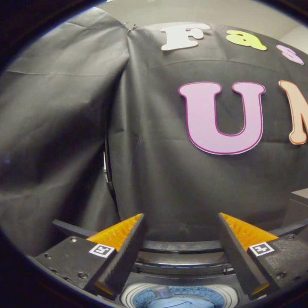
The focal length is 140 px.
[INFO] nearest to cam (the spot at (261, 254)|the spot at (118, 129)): The spot at (261, 254).
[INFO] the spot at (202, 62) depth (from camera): 40.2 cm.
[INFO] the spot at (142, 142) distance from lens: 47.9 cm.
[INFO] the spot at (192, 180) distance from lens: 44.9 cm.
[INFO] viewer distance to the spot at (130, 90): 44.9 cm.
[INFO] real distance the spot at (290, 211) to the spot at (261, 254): 21.8 cm.
